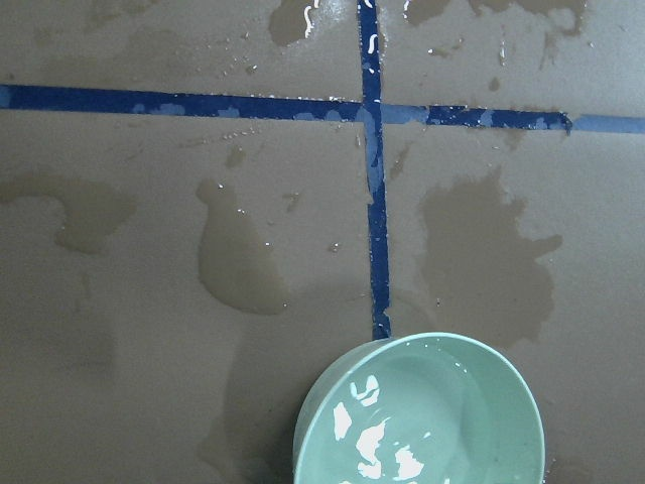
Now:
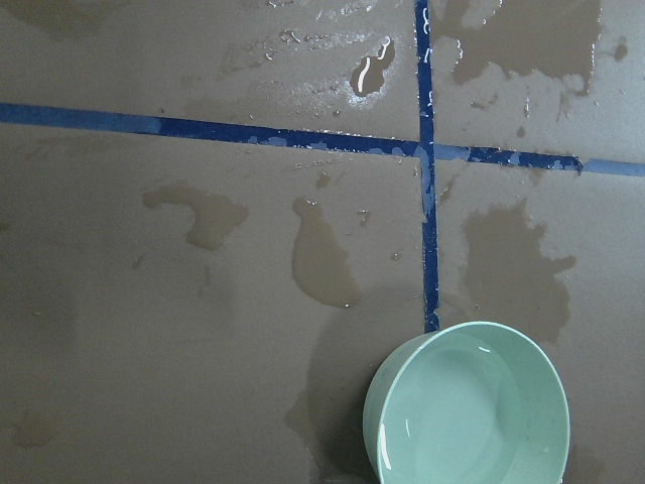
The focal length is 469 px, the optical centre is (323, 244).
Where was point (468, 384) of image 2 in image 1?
[425, 398]
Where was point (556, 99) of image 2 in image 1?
[540, 41]
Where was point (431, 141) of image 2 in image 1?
[378, 101]
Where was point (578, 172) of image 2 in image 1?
[567, 132]
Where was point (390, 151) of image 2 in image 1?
[324, 116]
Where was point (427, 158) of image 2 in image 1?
[373, 123]
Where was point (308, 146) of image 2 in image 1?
[214, 114]
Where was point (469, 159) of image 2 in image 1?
[427, 122]
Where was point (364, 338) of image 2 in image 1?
[295, 349]
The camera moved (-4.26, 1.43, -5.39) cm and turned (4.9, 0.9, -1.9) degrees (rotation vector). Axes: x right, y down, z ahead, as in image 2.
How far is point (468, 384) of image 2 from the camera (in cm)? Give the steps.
Same point in image 1: (425, 398)
Lens distortion: small
Without the rotation = (425, 398) rotated by (-4.9, -0.9, 1.9) degrees = (415, 447)
Parallax in y = 447 - 384 = 63 px
Pixels from centre = 447 - 244 = 203 px
Depth = (focal length * move down - pixels from centre * move ahead) / parallax = (469 * 1.43 - 203 * (-5.39)) / 63 = (670.67 - (-1094.17)) / 63 = 1764.84 / 63 = 28.0 cm
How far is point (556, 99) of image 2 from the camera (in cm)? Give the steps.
Same point in image 1: (540, 41)
Lens distortion: small
Without the rotation = (540, 41) rotated by (-4.9, -0.9, 1.9) degrees = (530, 95)
Parallax in x = 530 - 556 = -26 px
Pixels from centre = 530 - 323 = 207 px
Depth = (focal length * move right - pixels from centre * move ahead) / parallax = (469 * (-4.26) - 207 * (-5.39)) / (-26) = (-1997.94 - (-1115.73)) / (-26) = -882.21 / (-26) = 33.9 cm
